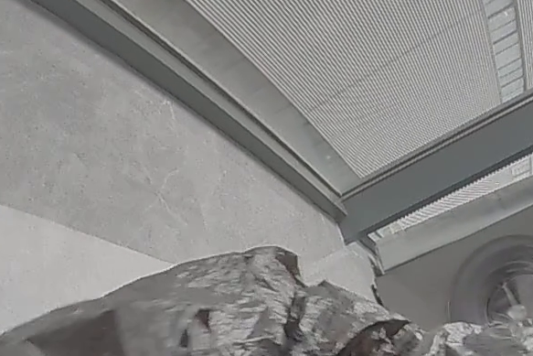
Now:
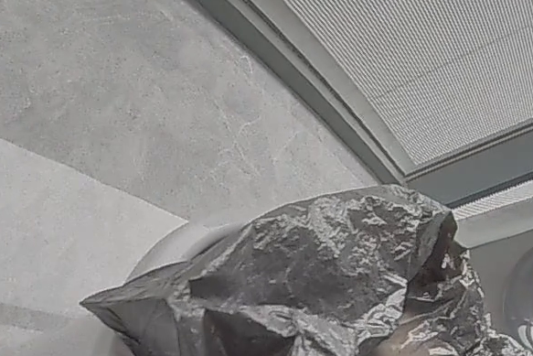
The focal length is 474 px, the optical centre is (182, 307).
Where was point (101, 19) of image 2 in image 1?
[9, 89]
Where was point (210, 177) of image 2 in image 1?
[136, 238]
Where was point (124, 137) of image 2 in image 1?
[41, 214]
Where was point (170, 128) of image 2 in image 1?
[89, 195]
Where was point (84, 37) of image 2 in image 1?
out of view
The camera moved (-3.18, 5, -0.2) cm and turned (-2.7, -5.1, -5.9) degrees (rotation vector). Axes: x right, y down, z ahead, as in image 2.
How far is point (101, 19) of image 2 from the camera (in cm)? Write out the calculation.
Same point in image 1: (9, 89)
Lens distortion: too large to triangulate
Depth by eye ≈ 52.6 cm
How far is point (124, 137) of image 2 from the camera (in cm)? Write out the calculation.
Same point in image 1: (41, 214)
Lens distortion: too large to triangulate
Depth by eye ≈ 50.0 cm
